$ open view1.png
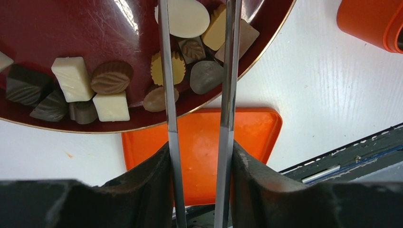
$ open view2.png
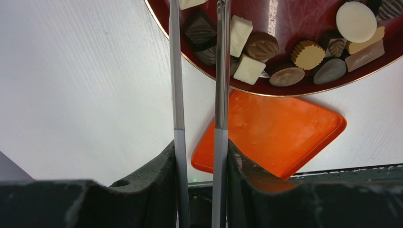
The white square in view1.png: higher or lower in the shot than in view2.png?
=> Lower.
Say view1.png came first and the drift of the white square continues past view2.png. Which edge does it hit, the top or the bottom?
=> The top.
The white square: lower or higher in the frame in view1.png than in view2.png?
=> Lower.
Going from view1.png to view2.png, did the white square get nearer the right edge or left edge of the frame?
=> Right edge.
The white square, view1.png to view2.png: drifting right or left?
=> Right.
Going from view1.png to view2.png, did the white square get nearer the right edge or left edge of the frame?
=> Right edge.
